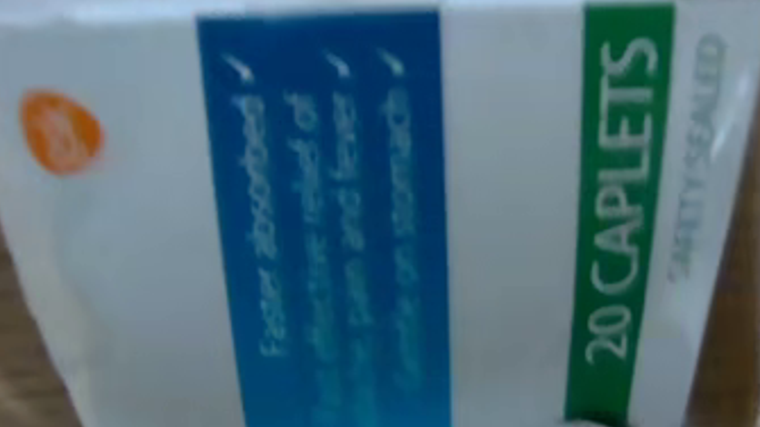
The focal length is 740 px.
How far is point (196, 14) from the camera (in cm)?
4.1
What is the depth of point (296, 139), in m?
0.044
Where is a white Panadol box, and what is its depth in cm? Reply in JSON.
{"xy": [364, 157], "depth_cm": 4.5}
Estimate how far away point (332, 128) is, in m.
0.044
